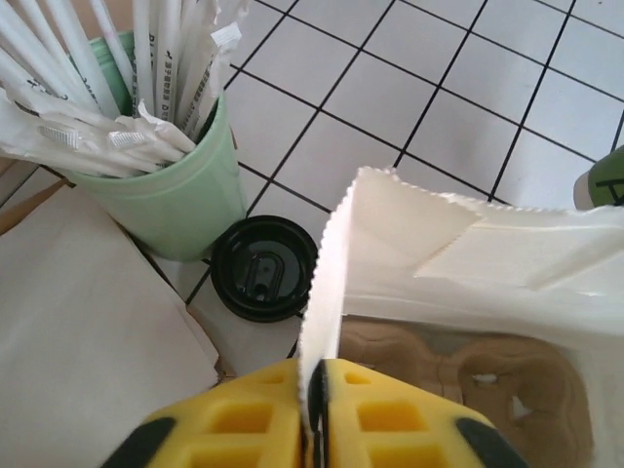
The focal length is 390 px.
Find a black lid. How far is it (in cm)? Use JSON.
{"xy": [263, 260], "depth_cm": 33.5}
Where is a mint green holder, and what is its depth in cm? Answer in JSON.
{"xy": [176, 209], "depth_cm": 24.9}
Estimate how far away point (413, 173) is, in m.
0.393
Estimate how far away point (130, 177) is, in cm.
20.3
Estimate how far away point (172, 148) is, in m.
0.197
